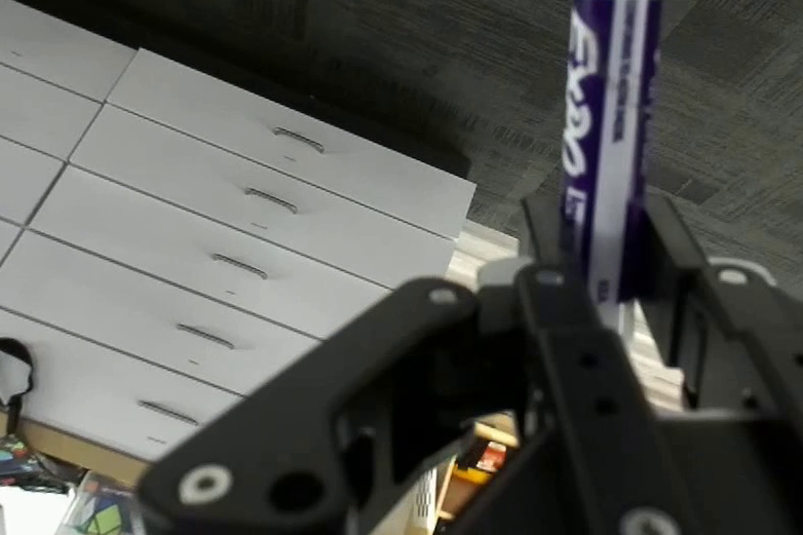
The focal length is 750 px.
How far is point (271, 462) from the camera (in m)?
0.085
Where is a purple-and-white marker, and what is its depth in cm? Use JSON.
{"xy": [615, 174], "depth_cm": 14.6}
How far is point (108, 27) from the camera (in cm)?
163.3
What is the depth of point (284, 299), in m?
1.449
